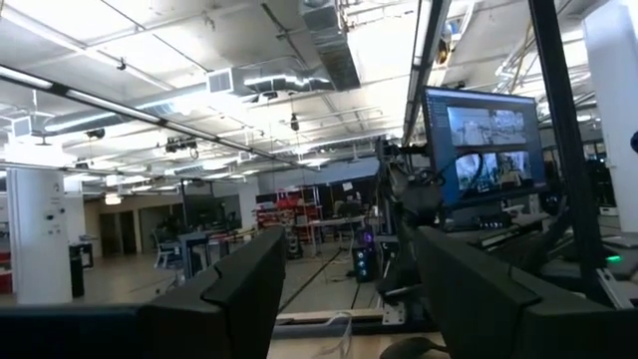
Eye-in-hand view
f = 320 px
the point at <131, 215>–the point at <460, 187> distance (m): 5.25
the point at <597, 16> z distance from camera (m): 2.98
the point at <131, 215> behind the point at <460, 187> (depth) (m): 4.11
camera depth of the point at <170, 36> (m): 2.84
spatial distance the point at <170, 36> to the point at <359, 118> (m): 2.79
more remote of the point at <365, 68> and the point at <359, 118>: point at <359, 118>
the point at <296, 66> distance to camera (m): 3.28
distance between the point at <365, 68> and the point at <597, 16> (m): 2.20
